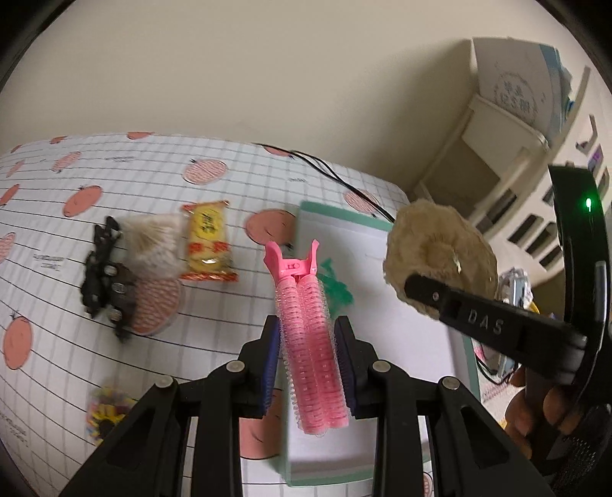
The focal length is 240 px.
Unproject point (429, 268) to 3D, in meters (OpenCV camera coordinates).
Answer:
(0.092, 0.004, 0.157)

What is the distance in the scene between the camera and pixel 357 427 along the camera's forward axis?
0.172m

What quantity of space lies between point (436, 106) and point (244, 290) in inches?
20.24

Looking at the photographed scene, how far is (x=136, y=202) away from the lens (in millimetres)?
242

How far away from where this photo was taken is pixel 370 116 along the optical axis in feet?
1.328

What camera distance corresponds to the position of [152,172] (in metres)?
0.280

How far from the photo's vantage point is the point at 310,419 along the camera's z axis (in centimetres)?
9.6

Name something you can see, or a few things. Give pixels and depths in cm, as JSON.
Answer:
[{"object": "pink roller clip", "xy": [308, 333], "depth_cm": 11.5}]

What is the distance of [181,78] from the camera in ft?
1.021

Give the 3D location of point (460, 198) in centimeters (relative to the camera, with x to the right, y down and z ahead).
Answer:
(43.1, -17.9, 53.3)

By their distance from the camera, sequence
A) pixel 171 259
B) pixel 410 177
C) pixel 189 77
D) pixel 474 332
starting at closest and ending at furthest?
pixel 474 332 < pixel 171 259 < pixel 189 77 < pixel 410 177

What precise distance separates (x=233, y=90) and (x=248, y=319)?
0.426 meters

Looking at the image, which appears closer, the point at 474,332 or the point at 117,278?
the point at 474,332

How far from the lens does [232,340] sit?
19.2 centimetres

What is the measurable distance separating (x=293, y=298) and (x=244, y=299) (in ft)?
0.365

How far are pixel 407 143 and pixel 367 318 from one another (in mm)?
420

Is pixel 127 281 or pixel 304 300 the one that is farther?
pixel 127 281

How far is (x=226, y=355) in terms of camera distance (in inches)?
7.19
